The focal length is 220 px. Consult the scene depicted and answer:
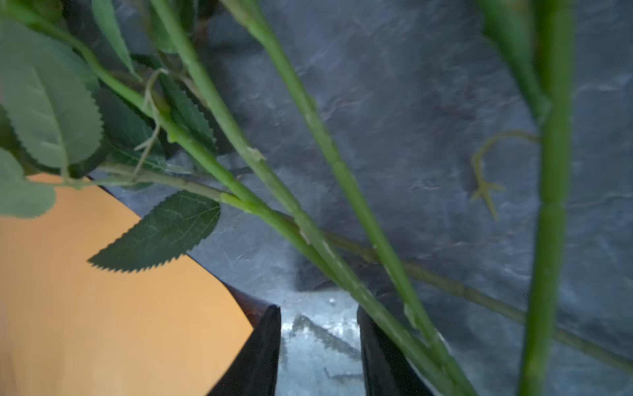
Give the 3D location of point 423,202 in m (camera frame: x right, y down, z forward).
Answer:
(0.039, 0.004, 0.083)

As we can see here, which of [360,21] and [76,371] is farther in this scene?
[76,371]

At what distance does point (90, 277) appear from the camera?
148 millimetres

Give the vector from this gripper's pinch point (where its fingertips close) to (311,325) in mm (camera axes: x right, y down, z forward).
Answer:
(-3, 10, 11)

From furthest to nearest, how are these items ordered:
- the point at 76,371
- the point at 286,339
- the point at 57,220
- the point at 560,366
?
the point at 76,371 → the point at 57,220 → the point at 286,339 → the point at 560,366

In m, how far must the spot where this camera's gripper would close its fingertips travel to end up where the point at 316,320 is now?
0.012

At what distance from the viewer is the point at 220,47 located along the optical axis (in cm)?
9.6

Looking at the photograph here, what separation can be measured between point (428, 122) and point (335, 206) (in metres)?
0.045

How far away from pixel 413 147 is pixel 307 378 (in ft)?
0.377

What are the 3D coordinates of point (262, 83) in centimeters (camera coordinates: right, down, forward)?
(-2.4, -4.2, 9.4)

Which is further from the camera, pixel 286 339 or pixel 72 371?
pixel 72 371

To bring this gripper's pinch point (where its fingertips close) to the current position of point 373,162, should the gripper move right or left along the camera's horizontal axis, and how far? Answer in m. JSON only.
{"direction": "right", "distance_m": 0.022}

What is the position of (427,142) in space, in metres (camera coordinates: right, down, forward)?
(0.038, -0.016, 0.079)

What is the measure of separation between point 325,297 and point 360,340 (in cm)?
2.2

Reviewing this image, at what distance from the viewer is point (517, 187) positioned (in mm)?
74

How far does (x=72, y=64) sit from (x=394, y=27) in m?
0.127

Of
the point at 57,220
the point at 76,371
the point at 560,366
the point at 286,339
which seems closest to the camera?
the point at 560,366

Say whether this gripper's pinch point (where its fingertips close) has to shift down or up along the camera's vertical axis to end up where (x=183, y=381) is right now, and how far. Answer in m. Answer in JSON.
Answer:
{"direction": "down", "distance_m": 0.060}

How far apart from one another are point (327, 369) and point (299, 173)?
89mm

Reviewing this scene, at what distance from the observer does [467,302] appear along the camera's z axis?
3.30 inches

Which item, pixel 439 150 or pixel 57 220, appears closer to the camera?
pixel 439 150

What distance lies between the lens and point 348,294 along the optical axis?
97mm

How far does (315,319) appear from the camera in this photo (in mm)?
105

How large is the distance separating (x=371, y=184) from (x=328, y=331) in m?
0.068

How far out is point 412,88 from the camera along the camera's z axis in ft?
0.256

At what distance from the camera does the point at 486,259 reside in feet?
0.262

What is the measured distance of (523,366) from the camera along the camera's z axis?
0.082 meters
